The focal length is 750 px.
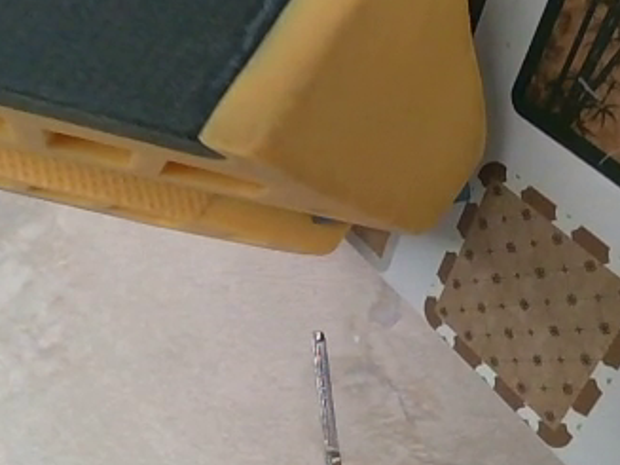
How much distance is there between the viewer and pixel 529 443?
0.626ft

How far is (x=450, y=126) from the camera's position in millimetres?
81

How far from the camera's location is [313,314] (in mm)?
222

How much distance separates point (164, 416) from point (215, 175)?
0.158m

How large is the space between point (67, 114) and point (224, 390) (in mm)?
168

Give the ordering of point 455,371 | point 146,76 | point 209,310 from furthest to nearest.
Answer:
1. point 209,310
2. point 455,371
3. point 146,76

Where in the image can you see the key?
(325, 410)

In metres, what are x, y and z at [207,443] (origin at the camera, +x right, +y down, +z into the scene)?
(-0.028, 0.058, 0.205)

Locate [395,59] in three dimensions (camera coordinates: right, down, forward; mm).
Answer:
(8, -16, 68)

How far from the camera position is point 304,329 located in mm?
220

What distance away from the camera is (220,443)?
0.205m

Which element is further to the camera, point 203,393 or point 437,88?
point 203,393

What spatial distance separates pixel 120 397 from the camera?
8.57 inches

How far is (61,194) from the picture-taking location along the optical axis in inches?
3.89

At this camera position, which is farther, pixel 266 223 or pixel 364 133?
pixel 266 223

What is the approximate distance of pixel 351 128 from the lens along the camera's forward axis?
6.7cm

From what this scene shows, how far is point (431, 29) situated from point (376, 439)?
148mm

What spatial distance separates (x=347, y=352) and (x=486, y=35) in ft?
0.432
